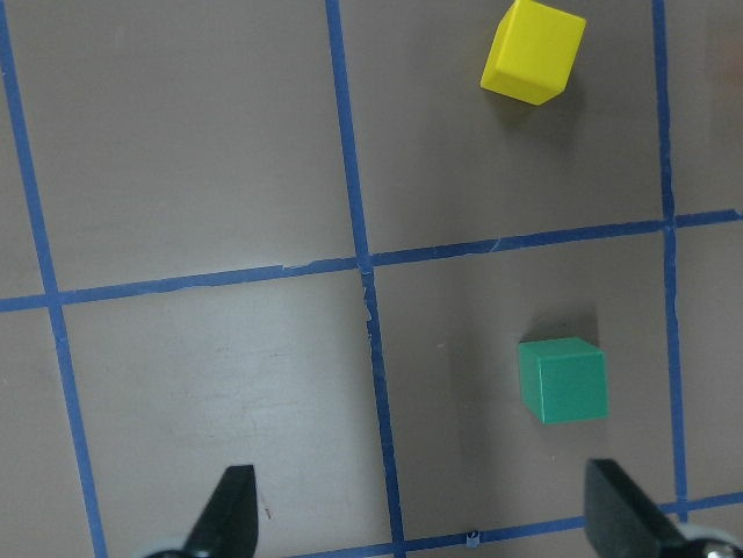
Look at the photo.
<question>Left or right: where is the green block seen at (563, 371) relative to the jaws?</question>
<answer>Right.</answer>
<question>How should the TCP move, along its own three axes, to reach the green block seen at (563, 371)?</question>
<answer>4.8in right / 1.3in down / 8.9in forward.</answer>
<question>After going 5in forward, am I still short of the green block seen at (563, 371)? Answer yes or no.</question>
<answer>Yes.</answer>
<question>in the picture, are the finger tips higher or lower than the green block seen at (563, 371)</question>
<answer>Lower.</answer>
